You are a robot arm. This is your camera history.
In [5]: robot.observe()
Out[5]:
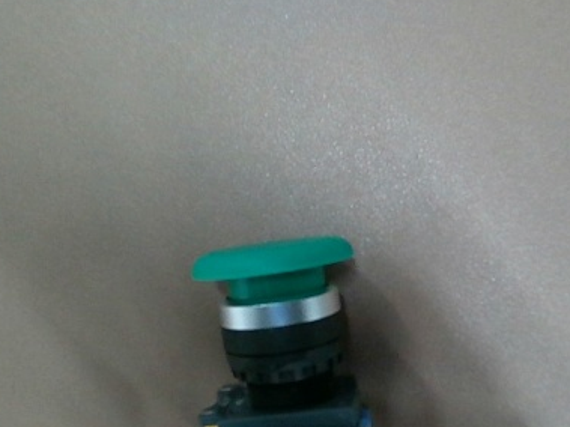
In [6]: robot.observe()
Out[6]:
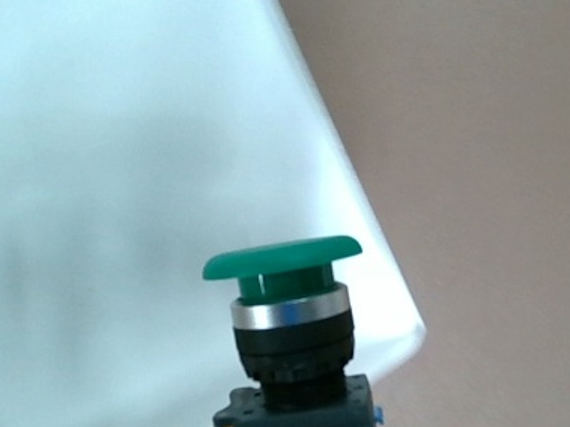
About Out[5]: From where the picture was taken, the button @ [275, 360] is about 13 centimetres away.
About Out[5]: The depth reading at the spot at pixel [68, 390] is 16 centimetres.
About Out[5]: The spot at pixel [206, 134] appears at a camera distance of 16 centimetres.
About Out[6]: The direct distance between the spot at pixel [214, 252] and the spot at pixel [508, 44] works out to 21 centimetres.
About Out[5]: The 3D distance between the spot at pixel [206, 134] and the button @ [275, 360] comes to 7 centimetres.
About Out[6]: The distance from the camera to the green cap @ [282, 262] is 13 centimetres.
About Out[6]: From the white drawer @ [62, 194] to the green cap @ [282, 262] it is 19 centimetres.
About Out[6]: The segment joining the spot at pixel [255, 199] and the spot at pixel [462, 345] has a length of 15 centimetres.
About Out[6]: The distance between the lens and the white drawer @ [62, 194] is 29 centimetres.
